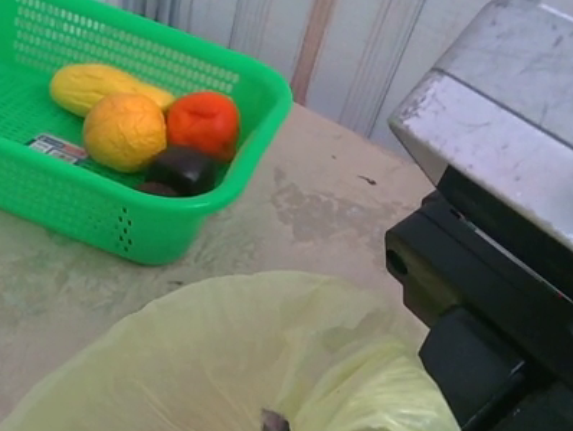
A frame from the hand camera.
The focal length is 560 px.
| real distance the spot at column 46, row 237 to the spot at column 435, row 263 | 15.8 in |
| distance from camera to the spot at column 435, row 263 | 5.0 in |
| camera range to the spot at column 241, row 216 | 21.3 in |
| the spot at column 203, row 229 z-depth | 20.2 in |
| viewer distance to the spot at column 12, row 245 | 17.4 in |
